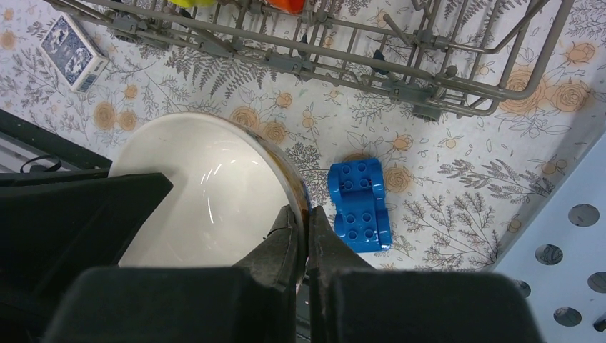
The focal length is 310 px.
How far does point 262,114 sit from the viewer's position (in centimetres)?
36.5

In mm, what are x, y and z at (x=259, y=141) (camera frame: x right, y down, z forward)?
(-19, -14, 129)

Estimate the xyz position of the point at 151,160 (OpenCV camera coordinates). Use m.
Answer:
(-0.084, -0.008, 0.166)

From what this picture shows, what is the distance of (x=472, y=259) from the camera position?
311 millimetres

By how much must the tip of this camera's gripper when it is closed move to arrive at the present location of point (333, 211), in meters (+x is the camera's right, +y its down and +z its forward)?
(0.032, 0.022, 0.198)

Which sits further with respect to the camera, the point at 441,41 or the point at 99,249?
the point at 441,41

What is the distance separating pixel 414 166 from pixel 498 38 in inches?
5.74

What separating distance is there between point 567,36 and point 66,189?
397 mm

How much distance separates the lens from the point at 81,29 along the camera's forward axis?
16.54 inches

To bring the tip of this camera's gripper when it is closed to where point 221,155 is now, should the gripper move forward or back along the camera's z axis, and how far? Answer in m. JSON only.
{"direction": "forward", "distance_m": 0.030}

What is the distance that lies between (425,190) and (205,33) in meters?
0.26

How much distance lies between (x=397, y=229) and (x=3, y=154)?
0.61 metres

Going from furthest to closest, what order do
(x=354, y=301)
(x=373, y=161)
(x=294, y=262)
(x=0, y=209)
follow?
(x=373, y=161)
(x=0, y=209)
(x=294, y=262)
(x=354, y=301)

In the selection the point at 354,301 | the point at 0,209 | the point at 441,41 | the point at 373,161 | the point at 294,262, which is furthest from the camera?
the point at 373,161

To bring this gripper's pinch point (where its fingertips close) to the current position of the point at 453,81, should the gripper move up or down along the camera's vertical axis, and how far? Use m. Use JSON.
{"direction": "up", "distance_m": 0.067}

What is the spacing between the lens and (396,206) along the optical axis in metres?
0.33

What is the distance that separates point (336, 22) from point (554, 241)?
0.926ft

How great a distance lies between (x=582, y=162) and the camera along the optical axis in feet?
0.80

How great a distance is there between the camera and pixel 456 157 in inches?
12.22

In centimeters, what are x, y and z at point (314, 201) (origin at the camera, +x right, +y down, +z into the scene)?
(0.9, 3.0, 35.3)

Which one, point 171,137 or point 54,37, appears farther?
point 54,37

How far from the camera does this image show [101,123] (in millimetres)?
431

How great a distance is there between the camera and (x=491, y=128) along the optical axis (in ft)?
0.98

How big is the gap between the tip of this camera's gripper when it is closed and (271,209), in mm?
39

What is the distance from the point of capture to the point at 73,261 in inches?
5.64

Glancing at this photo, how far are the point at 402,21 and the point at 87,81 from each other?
414mm

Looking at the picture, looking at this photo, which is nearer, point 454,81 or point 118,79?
point 454,81
